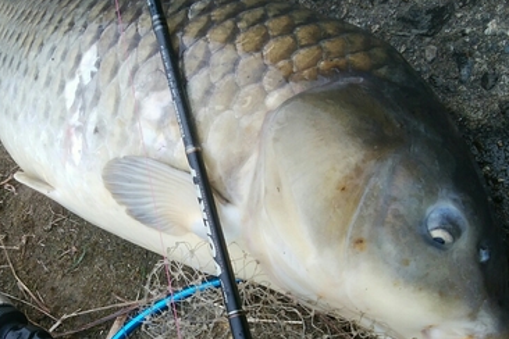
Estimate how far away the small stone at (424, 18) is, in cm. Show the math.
Edge pixels: (397, 19), (450, 18)
Real span: about 4.8 cm
Span in the image = sqrt((450 - 397)^2 + (19 - 18)^2) = 53 px
Focal length: about 630 px
Depth = focal length * real span / span in the image = 630 * 4.8 / 53 = 57.1 cm
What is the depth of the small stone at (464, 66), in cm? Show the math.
Edge pixels: (459, 51), (467, 82)
Real span: about 2.8 cm
Span in the image = sqrt((467 - 459)^2 + (82 - 51)^2) = 32 px
Depth = focal length * real span / span in the image = 630 * 2.8 / 32 = 55.1 cm
